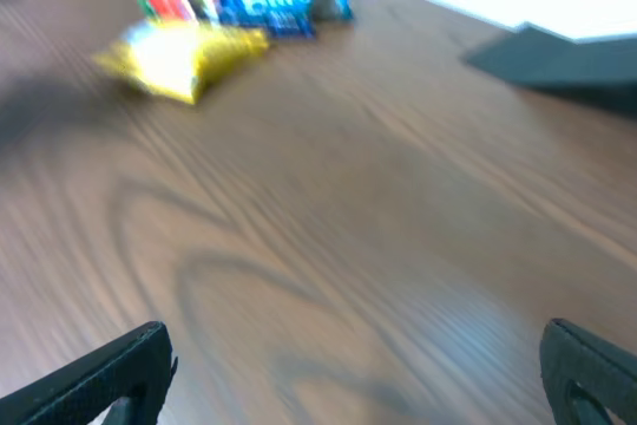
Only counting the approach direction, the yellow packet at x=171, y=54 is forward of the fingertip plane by 0.317 metres.
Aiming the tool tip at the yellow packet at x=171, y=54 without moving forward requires 0.172 metres to the left and 0.056 metres up.
